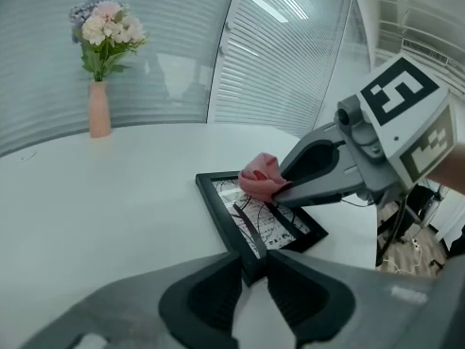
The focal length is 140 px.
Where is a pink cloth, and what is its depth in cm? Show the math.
Position in the image: (261, 179)
Edges: (248, 194), (277, 164)
Size in the image = sqrt((277 - 248)^2 + (194 - 164)^2) = 42 px
Real size: about 4.8 cm
Depth = focal length * real size / size in the image = 140 * 4.8 / 42 = 16.0 cm
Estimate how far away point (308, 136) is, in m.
0.168
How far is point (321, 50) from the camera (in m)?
0.742
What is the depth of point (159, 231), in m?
0.120
